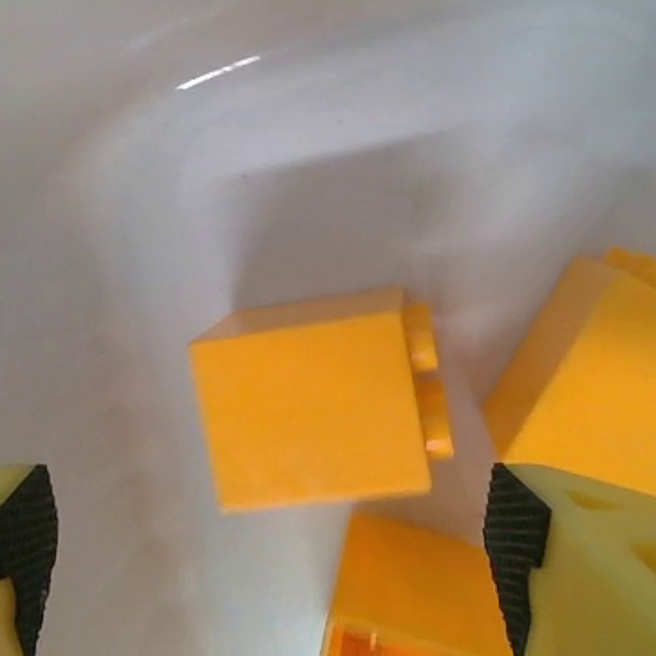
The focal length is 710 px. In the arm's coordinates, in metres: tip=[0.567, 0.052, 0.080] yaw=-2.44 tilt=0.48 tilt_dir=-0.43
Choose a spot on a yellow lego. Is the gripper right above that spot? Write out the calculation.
Yellow lego: pixel (317, 409)
Going straight down, the gripper lands at: (308, 434)
Error right in the image ≈ 0.002 m
Error up in the image ≈ 0.004 m
Image right, in the arm's axes = (cos(yaw), sin(yaw)) = (cos(-2.44), sin(-2.44)) = (-0.764, -0.645)
Image up, in the arm's axes = (-sin(yaw), cos(yaw)) = (0.645, -0.764)
Move = error right · image right + error up · image up = 0.002 · (-0.764, -0.645) + 0.004 · (0.645, -0.764) = (0.001, -0.004) m
Goal = tip + move = (0.567, 0.052) + (0.001, -0.004) = (0.568, 0.048) m
Distance to move = √(0.001² + (-0.004)²) = 0.004 m
Lined up (within 0.02 m)? 0.004 < 0.02, so yes
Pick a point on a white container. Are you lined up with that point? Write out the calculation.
White container: pixel (438, 44)
Going straight down, the gripper lands at: (308, 434)
Error right in the image ≈ 0.023 m
Error up in the image ≈ 0.071 m
Image right, in the arm's axes = (cos(yaw), sin(yaw)) = (cos(-2.44), sin(-2.44)) = (-0.764, -0.645)
Image up, in the arm's axes = (-sin(yaw), cos(yaw)) = (0.645, -0.764)
Move = error right · image right + error up · image up = 0.023 · (-0.764, -0.645) + 0.071 · (0.645, -0.764) = (0.028, -0.069) m
Goal = tip + move = (0.567, 0.052) + (0.028, -0.069) = (0.595, -0.017) m
Distance to move = √(0.028² + (-0.069)²) = 0.074 m
Lined up (within 0.02 m)? 0.074 ≥ 0.02, so no
